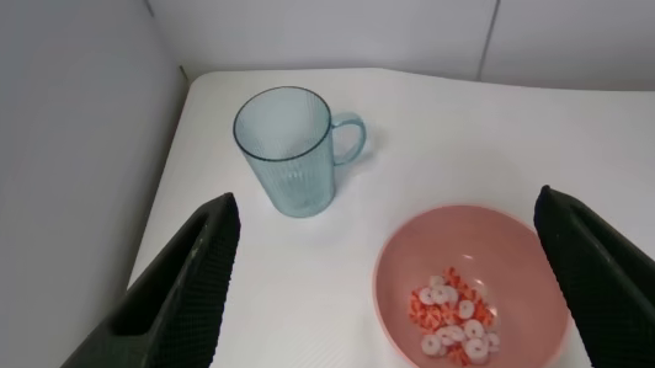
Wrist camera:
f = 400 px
Question: The pink bowl located at (470, 239) is fixed in place; which horizontal direction should the cup located at (285, 122) be shifted to reach it? Return JSON.
Answer: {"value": "right"}

Question: Is the cup located at (285, 122) less wide than 13 cm? Return JSON.
Answer: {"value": true}

Question: In image coordinates, must the pink bowl located at (470, 239) move up or down to reach the cup located at (285, 122)? Return JSON.
Answer: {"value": "up"}

